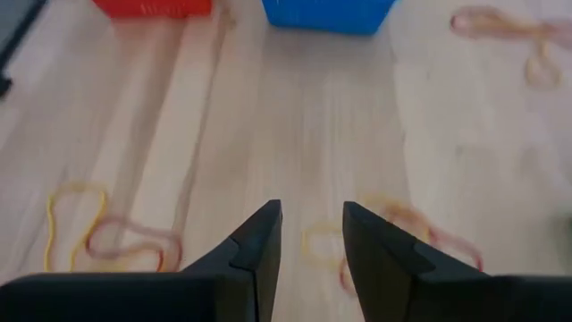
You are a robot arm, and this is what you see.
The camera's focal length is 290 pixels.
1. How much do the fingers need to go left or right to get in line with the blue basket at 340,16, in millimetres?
right 46
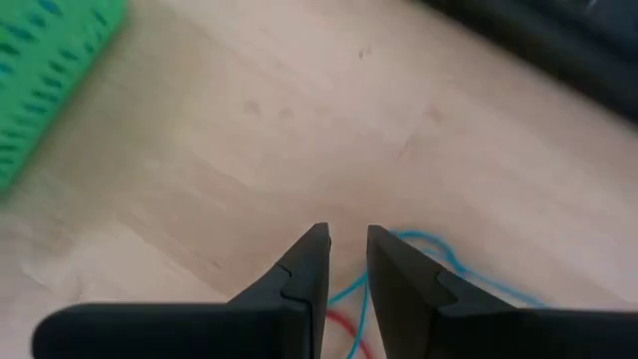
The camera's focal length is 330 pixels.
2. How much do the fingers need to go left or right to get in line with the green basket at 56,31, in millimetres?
left 117
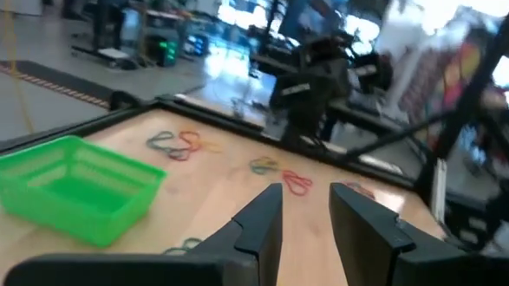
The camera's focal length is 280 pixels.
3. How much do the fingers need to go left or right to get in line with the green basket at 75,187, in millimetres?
left 283
